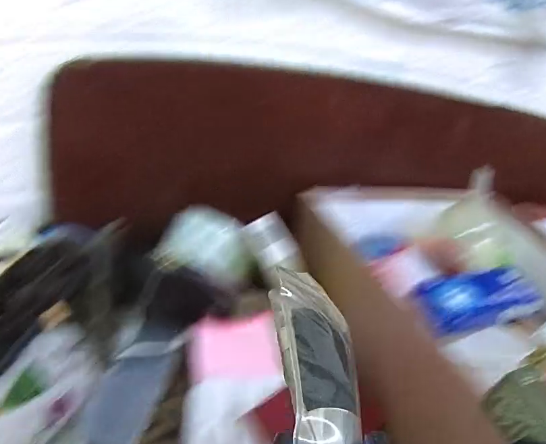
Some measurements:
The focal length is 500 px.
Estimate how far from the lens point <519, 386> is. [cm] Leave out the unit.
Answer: 19.4
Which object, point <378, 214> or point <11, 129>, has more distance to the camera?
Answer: point <378, 214>
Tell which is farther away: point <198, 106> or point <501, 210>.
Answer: point <501, 210>
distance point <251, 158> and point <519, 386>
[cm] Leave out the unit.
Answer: 37.7
